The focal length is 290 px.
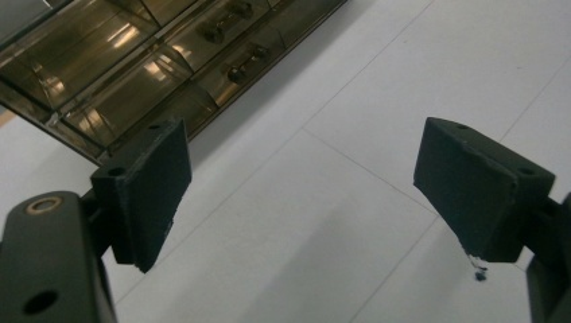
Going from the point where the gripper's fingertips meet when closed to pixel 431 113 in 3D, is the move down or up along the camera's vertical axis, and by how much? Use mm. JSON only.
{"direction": "up", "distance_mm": 22}

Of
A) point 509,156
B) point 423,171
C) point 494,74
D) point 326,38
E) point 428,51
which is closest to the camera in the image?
point 509,156

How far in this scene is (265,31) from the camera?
20.6cm

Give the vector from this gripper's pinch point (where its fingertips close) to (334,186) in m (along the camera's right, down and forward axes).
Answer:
(0.022, 0.018, 0.050)

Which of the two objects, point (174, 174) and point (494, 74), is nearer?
point (174, 174)

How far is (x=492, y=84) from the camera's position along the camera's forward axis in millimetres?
160

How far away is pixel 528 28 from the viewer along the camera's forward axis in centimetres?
17.2

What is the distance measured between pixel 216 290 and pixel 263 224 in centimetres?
4.0

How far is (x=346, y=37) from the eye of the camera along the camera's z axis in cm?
22.0

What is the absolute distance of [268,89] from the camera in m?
0.216

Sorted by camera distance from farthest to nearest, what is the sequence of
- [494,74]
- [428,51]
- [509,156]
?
[428,51] > [494,74] > [509,156]

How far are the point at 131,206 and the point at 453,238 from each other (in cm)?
12.6

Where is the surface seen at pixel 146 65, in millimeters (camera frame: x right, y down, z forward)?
(-80, -55, 166)

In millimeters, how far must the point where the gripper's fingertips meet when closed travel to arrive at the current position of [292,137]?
77

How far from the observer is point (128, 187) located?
68 mm

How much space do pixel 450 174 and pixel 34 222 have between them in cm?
10.4

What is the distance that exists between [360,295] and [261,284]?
0.152ft

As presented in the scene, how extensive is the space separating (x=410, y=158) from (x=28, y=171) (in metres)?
0.311

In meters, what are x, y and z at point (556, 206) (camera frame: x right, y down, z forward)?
(0.061, 0.010, 0.065)

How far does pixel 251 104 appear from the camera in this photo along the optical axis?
8.41 inches

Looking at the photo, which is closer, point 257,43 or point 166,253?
point 166,253

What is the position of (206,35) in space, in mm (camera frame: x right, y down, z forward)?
(-49, -78, 180)

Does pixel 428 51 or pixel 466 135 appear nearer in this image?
pixel 466 135

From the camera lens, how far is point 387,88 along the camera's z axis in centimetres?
18.2

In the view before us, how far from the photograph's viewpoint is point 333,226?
146 millimetres

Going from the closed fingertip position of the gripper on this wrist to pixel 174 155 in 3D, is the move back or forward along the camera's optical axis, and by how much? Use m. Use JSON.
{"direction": "back", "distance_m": 0.017}

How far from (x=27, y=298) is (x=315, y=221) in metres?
0.119
